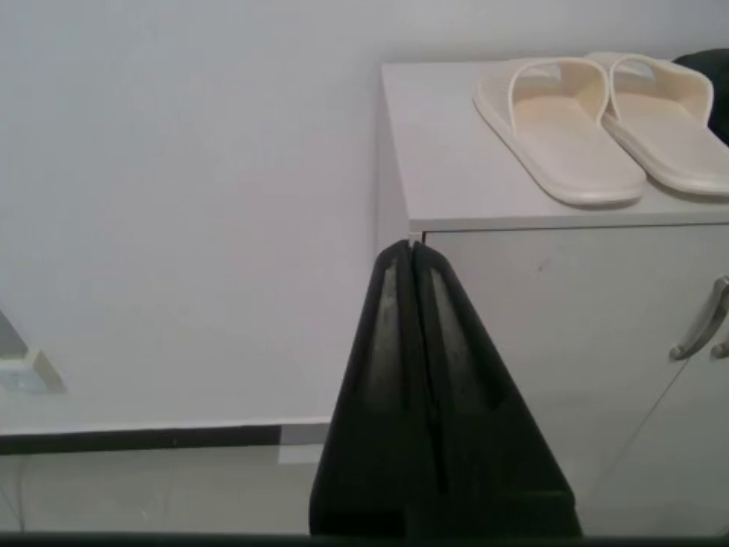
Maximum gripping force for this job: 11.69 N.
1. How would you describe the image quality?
Slightly soft and dim
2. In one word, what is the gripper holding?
Nothing
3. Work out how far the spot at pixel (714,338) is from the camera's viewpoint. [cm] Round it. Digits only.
45
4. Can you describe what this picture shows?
A black gripper points toward a white cabinet with a pair of cream slippers on top, next to a plain white wall.
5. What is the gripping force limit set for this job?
11.69 N
